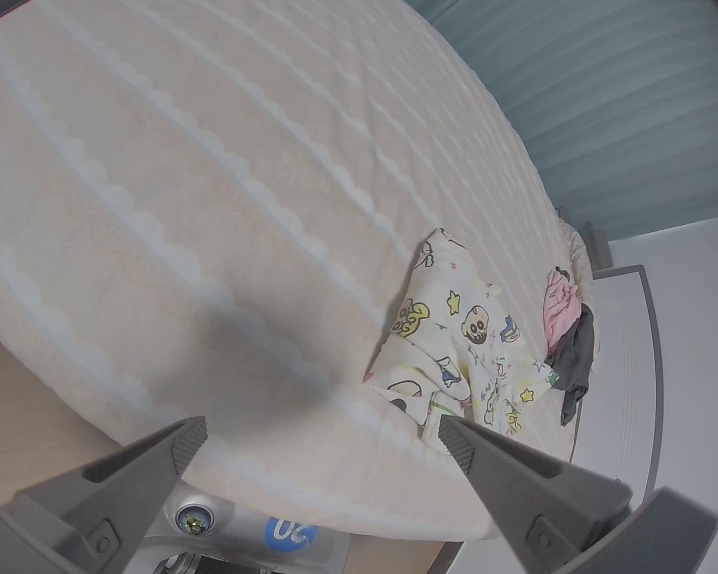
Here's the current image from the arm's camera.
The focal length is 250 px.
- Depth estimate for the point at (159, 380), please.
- Maybe 103 millimeters.
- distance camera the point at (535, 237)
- About 642 millimeters from the camera.
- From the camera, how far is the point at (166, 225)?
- Depth: 120 millimeters.
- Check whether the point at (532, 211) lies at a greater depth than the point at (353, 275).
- Yes.
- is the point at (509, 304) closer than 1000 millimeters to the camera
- Yes.
